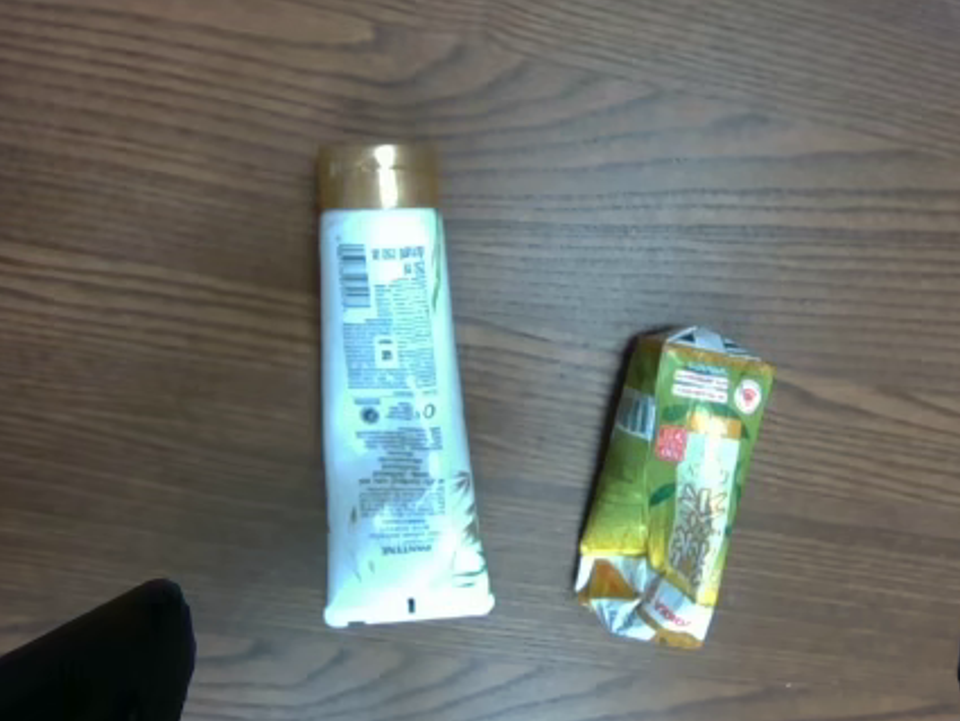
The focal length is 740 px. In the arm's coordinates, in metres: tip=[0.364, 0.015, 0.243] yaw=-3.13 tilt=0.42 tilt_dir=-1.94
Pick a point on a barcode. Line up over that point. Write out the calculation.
Barcode: at (351, 249)
Spot straight below the gripper: (472, 397)
Error right in the image ≈ -0.050 m
Error up in the image ≈ 0.064 m
Image right, in the arm's axes = (cos(yaw), sin(yaw)) = (cos(-3.13), sin(-3.13)) = (-1.000, -0.012)
Image up, in the arm's axes = (-sin(yaw), cos(yaw)) = (0.012, -1.000)
Move = error right × image right + error up × image up = -0.050 × (-1.000, -0.012) + 0.064 × (0.012, -1.000) = (0.051, -0.063) m
Goal = tip + move = (0.364, 0.015) + (0.051, -0.063) = (0.415, -0.048) m
Length of the move = √(0.051² + (-0.063)²) = 0.081 m
Already lined up (within 0.02 m)? 0.081 ≥ 0.02, so no
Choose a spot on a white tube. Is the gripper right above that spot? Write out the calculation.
White tube: at (407, 557)
Spot straight below the gripper: (472, 397)
Error right in the image ≈ -0.030 m
Error up in the image ≈ -0.069 m
Image right, in the arm's axes = (cos(yaw), sin(yaw)) = (cos(-3.13), sin(-3.13)) = (-1.000, -0.012)
Image up, in the arm's axes = (-sin(yaw), cos(yaw)) = (0.012, -1.000)
Move = error right × image right + error up × image up = -0.030 × (-1.000, -0.012) + (-0.069) × (0.012, -1.000) = (0.029, 0.069) m
Goal = tip + move = (0.364, 0.015) + (0.029, 0.069) = (0.393, 0.084) m
Length of the move = √(0.029² + 0.069²) = 0.075 m
Lined up (within 0.02 m)? 0.075 ≥ 0.02, so no
